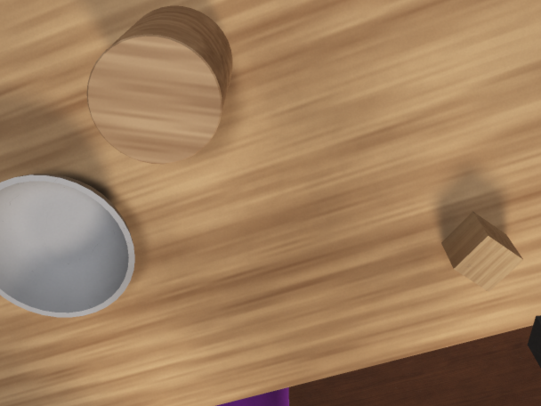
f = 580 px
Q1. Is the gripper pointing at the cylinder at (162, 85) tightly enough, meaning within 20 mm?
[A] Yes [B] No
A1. B

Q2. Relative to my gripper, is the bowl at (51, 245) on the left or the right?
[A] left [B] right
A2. A

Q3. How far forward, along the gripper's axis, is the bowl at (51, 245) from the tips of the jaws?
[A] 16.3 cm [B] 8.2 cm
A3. A

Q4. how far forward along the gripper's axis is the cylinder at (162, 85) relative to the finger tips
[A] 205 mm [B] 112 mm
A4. B

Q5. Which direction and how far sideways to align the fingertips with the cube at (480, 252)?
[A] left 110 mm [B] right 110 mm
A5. B

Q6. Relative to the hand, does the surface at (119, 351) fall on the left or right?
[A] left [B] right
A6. A

